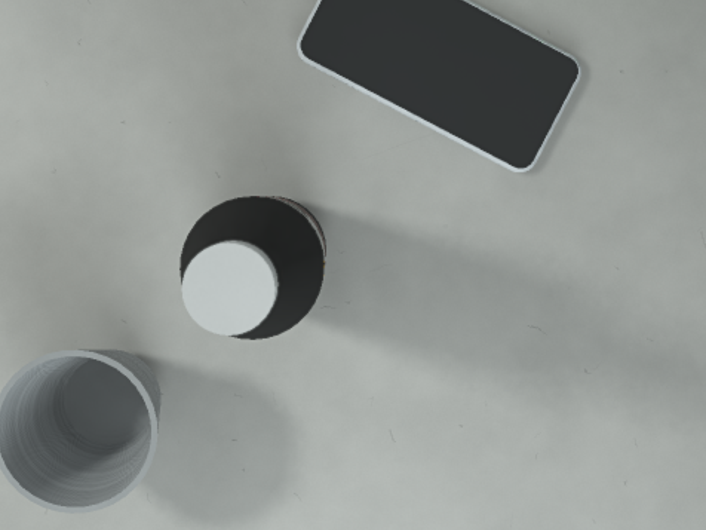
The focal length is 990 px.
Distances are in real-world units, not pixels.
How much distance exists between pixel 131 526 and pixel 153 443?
106mm

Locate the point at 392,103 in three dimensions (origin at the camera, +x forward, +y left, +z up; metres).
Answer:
(0.540, -0.021, 0.088)

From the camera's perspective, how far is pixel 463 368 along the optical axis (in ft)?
1.833

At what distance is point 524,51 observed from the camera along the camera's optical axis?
1.768 ft

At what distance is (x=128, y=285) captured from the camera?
1.810 ft

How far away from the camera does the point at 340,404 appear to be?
1.833 ft

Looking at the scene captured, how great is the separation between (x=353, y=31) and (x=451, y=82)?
60 millimetres

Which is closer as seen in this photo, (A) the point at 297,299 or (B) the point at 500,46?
(A) the point at 297,299

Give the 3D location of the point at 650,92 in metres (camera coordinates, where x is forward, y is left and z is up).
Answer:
(0.550, -0.166, 0.096)

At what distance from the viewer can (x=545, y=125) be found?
1.778 ft

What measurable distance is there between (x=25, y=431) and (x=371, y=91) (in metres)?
0.253

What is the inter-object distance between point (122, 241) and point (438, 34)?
8.16 inches

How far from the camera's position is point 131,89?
0.544 meters

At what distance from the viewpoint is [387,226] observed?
55.2 cm

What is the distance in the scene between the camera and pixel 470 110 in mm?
541

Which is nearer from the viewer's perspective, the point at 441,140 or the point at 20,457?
the point at 20,457

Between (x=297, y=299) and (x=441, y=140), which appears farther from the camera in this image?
(x=441, y=140)
